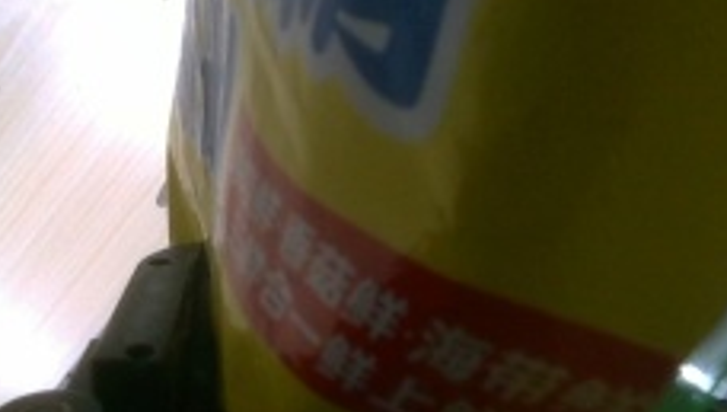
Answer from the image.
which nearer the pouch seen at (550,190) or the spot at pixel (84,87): pouch seen at (550,190)
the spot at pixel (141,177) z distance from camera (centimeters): 41.6
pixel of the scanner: Not visible.
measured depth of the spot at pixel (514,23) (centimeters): 4.4
